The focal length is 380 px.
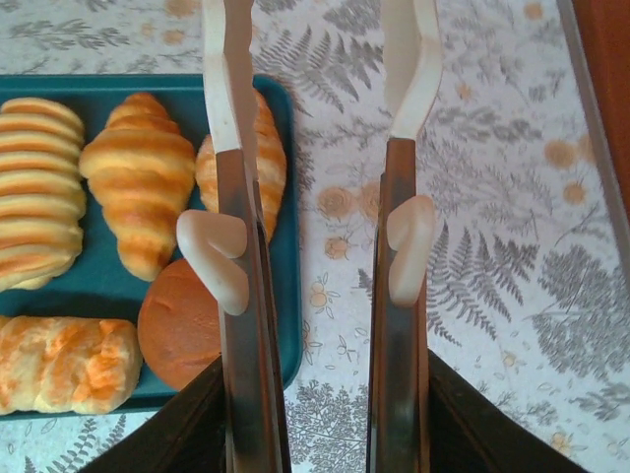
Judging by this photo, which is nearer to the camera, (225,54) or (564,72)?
(225,54)

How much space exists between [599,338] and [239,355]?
0.34m

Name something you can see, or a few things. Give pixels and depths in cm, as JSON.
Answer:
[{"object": "teal tray", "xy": [98, 294], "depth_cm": 28.5}, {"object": "round bun", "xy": [183, 336], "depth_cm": 23.6}]

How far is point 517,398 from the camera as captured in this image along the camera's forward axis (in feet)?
0.95

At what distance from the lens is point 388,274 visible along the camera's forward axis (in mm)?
83

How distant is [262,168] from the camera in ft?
0.91

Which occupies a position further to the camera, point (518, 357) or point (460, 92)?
point (460, 92)

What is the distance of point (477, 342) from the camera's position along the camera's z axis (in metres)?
0.30

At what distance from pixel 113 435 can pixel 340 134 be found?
0.958 ft

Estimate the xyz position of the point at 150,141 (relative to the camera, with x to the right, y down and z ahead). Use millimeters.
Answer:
(-119, -71, 274)

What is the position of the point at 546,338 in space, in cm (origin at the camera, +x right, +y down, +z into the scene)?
(18.3, 7.8, 30.2)

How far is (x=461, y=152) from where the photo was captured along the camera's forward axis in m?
0.34

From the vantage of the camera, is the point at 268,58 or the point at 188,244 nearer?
the point at 188,244

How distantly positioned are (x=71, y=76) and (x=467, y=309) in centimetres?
39.2

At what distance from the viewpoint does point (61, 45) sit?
35.0cm

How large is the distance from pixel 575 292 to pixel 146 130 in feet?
1.19

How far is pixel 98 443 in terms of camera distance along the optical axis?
26.3 cm

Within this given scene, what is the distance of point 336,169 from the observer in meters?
0.33
